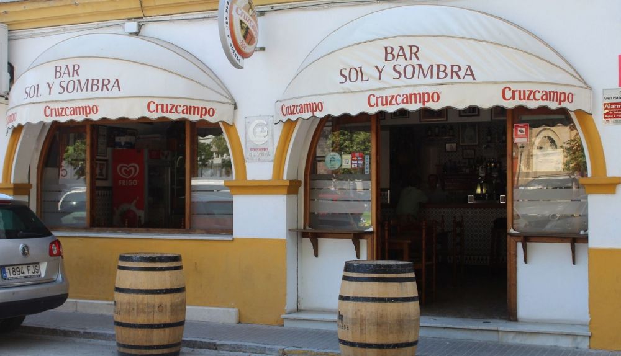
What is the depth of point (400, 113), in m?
12.258
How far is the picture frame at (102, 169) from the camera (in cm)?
1055.5
